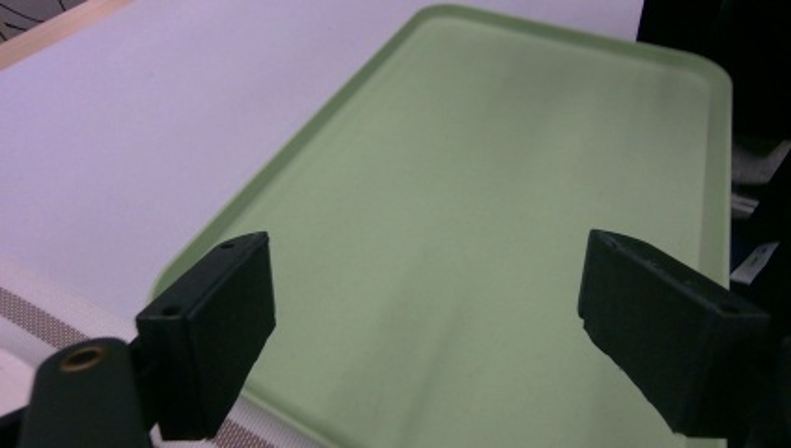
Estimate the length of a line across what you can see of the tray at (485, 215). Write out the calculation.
Real size ≈ 30.6 cm
Edge pixels: (206, 226), (728, 226)
Apparent size = 728 - 206 = 522 px
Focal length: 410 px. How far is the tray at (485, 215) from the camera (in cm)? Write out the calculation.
Depth = focal length * real size / apparent size = 410 * 30.6 / 522 = 24.0 cm
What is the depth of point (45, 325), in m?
0.215
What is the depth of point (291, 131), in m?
0.310
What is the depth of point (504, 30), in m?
0.385
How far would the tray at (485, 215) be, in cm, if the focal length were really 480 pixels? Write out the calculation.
Depth = focal length * real size / apparent size = 480 * 30.6 / 522 = 28.1 cm
